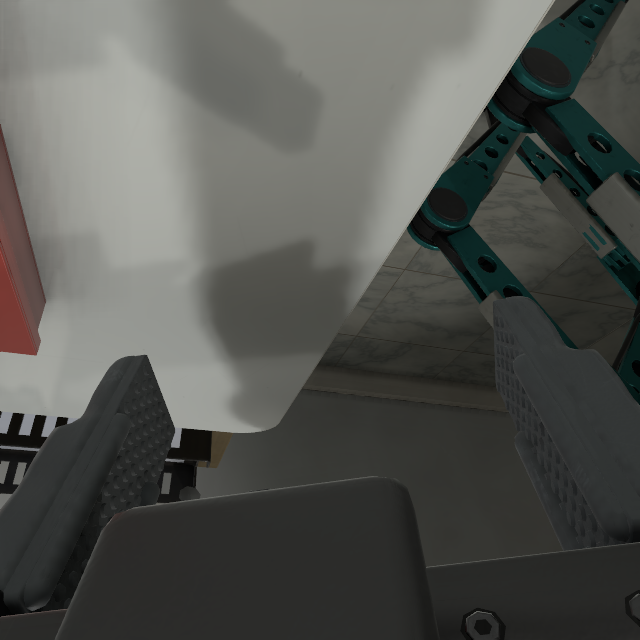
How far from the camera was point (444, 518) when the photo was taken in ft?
6.272

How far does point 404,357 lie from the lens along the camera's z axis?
2002 millimetres

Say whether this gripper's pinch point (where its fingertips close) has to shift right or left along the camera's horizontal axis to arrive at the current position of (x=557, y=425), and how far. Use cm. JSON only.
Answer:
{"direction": "right", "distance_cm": 4.3}

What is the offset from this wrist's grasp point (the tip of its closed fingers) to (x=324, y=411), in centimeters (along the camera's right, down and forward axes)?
(1.5, 31.3, 182.5)

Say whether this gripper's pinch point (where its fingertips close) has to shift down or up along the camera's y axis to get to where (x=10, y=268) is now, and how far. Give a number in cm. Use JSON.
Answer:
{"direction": "up", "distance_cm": 3.5}

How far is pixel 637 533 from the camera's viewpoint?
0.082 metres

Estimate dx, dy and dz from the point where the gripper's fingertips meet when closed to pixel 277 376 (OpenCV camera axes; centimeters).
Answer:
(-3.1, 2.6, 23.2)

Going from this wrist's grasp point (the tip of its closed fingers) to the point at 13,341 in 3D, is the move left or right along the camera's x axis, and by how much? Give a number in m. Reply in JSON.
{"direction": "left", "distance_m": 0.154}

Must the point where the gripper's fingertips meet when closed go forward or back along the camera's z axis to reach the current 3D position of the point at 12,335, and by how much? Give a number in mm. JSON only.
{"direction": "forward", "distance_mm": 114}

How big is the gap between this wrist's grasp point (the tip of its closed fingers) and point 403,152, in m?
0.100

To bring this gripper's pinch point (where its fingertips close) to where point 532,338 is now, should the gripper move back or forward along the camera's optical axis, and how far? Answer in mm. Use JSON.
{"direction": "back", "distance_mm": 30}

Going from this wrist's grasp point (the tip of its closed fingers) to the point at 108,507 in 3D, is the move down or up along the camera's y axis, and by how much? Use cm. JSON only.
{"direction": "down", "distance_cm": 2.7}

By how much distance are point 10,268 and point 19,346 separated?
0.069 metres

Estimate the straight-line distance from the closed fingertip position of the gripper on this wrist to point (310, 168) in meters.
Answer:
0.096

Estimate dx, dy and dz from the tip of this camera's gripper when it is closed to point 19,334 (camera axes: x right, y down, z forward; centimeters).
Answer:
(-14.7, -0.7, 11.3)

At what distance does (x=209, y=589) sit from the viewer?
0.046 metres

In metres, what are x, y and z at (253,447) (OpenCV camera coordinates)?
(-0.221, 0.424, 1.847)

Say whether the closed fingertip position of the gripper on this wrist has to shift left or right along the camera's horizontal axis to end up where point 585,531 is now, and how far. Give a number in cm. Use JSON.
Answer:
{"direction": "right", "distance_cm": 4.8}
